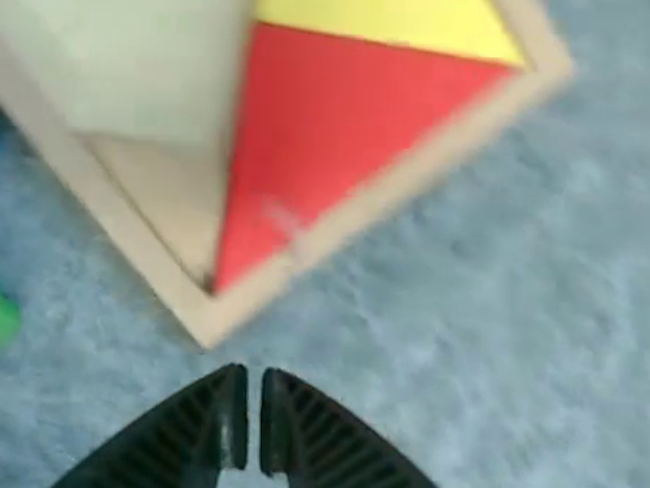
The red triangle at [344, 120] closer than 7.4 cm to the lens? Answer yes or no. No.
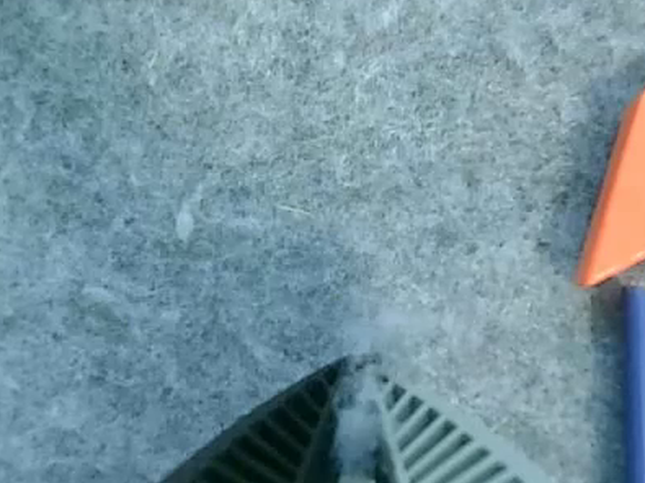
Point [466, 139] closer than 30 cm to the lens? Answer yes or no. Yes.
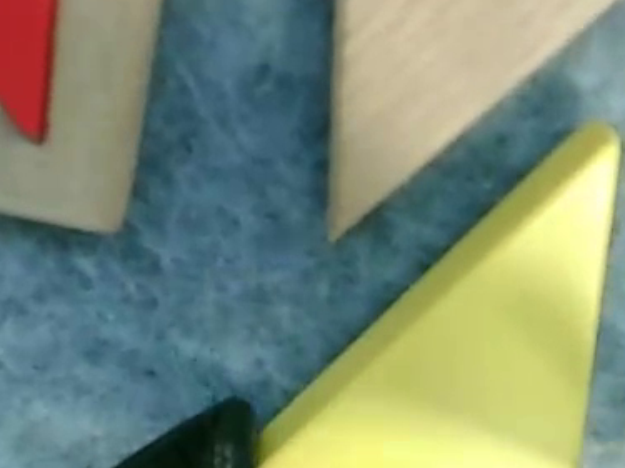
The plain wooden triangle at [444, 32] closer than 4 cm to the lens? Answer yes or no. No.
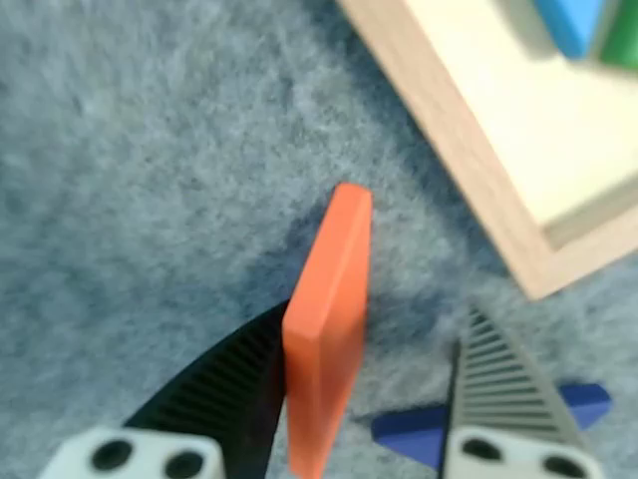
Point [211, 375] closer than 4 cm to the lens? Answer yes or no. No.
